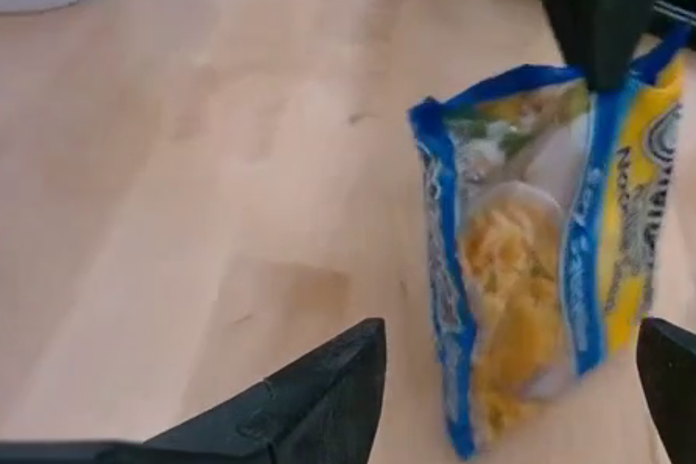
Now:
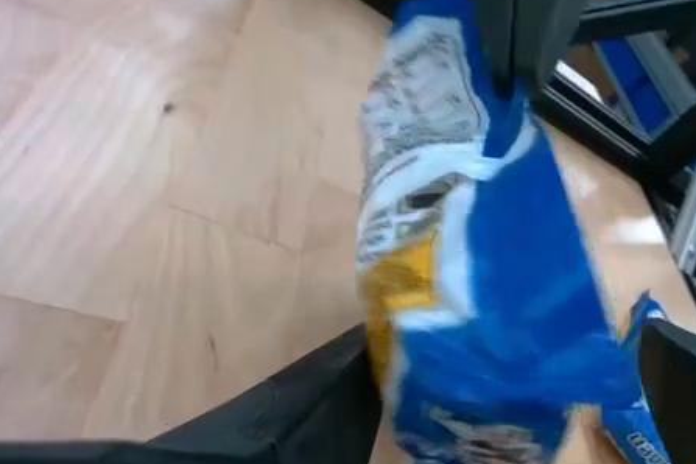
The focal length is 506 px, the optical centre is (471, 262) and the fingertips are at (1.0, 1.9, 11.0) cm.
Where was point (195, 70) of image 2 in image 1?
[366, 83]
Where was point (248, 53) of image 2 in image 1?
[401, 58]
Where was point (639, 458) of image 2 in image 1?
out of view
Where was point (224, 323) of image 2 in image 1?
[409, 270]
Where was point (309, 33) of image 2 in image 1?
[447, 23]
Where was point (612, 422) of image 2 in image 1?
out of view
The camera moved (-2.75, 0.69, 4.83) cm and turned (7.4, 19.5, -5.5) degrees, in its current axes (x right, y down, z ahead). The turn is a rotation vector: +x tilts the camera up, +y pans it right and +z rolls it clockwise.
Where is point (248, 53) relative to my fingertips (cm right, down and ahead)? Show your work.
Same point in image 1: (401, 58)
Lens distortion: small
With the camera's turn undone = (401, 58) rotated by (-7.4, -19.5, 5.5) degrees = (236, 100)
Disparity in y = 100 − 53 = 47 px
Pixels from centre = 100 − 262 = -162 px
Depth = (focal length × move down − pixels from centre × move ahead) ÷ disparity = (506 × 0.69 − (-162) × 4.83) ÷ 47 = (349.14 − (-782.46)) ÷ 47 = 1131.6 ÷ 47 = 24.1 cm
Right of the camera ≈ -10.7 cm
Down from the camera ≈ -10.0 cm
Offset = (right, down, depth) − fingertips = (-10.7, -10.0, 24.1) − (1.0, 1.9, 11.0) = (-11.7, -11.9, 13.1) cm
Is that point where the fingertips would close? no
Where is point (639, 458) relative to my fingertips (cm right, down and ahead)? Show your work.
Same point in image 1: out of view, so can't triangulate
Estimated depth ≈ 22.2 cm
Right of the camera = (x − centre x) × depth ÷ focal length = (639 − 471) × 22.2 ÷ 506 = 7.4 cm
Down from the camera = (y − centre y) × depth ÷ focal length = (458 − 262) × 22.2 ÷ 506 = 8.6 cm
Offset = (right, down, depth) − fingertips = (7.4, 8.6, 22.2) − (1.0, 1.9, 11.0) = (6.4, 6.7, 11.2) cm
Is that point where the fingertips would close? no
